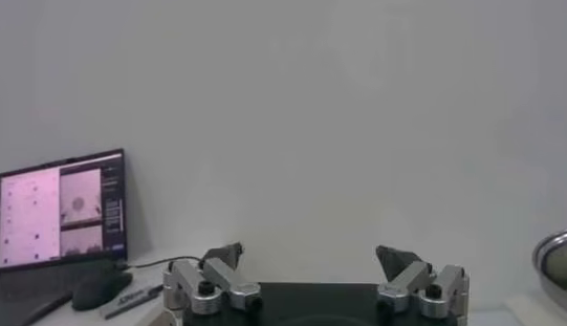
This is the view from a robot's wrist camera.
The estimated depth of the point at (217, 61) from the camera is 774 mm.
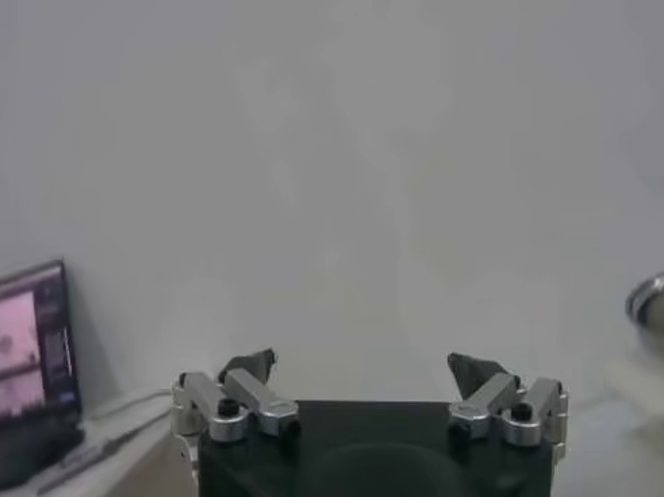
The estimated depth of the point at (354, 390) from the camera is 685 mm.
